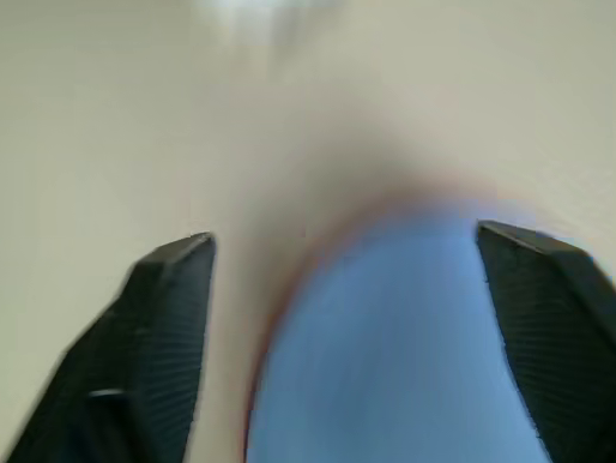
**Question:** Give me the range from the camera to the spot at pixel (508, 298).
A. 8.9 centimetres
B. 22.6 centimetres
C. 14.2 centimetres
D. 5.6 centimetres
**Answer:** A. 8.9 centimetres

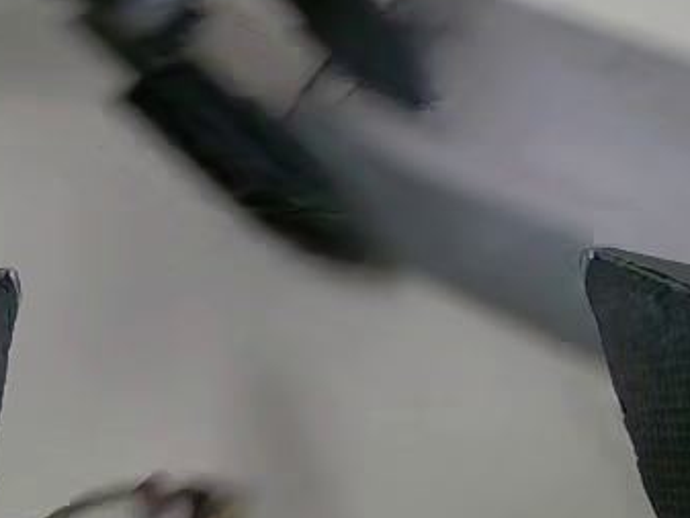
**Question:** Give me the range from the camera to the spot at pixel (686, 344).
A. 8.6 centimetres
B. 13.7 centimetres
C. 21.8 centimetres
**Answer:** A. 8.6 centimetres

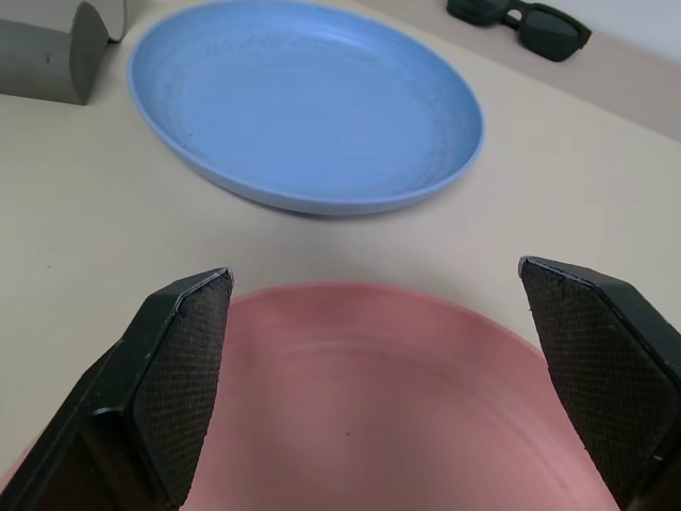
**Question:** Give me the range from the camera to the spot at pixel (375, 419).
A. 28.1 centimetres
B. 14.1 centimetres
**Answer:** B. 14.1 centimetres

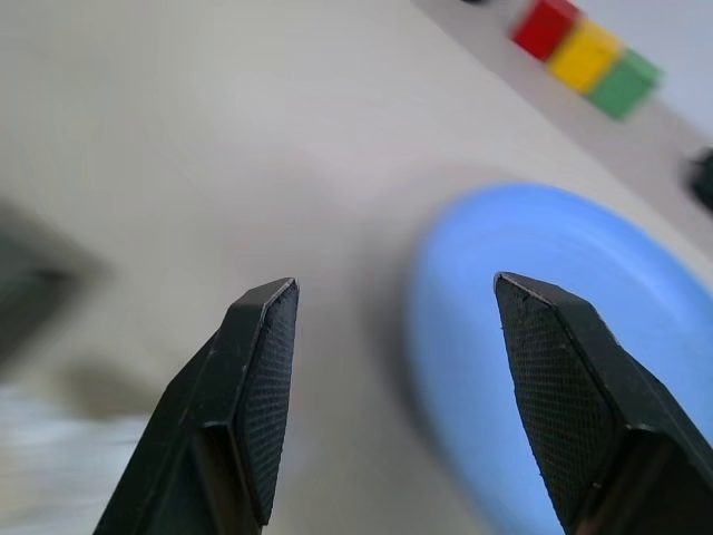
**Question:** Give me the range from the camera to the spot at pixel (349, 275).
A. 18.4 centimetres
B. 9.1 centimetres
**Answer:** A. 18.4 centimetres

